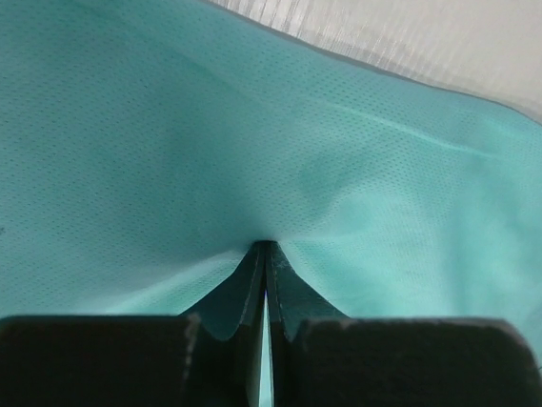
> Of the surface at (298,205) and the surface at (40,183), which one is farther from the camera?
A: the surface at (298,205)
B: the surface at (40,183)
A
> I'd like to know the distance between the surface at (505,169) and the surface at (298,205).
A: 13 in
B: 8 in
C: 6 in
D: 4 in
D
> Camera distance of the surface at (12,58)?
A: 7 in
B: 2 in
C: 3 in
C
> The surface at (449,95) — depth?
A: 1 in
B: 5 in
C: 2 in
B
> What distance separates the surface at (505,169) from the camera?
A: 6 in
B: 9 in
A
